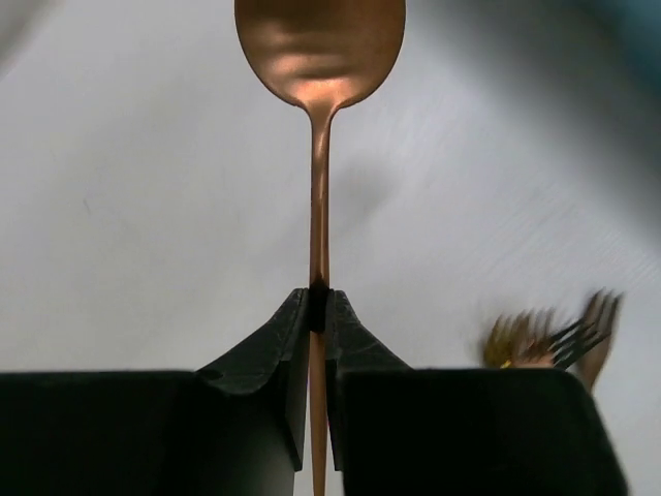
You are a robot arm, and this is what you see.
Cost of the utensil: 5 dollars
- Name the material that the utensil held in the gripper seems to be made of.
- Copper-colored metal
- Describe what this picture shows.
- A black gripper holds a copper-colored spoon by its handle above a pale surface, with some blurry forks lying at the lower right.
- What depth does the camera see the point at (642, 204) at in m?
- 0.278 m.
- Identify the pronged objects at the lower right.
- They are forks.
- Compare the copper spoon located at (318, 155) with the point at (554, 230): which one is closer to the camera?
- The copper spoon located at (318, 155).
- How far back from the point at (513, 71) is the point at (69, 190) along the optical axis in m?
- 0.046 m.
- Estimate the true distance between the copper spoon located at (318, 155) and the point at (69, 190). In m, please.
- 0.295 m.
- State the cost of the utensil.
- The utensil costs 5 dollars.
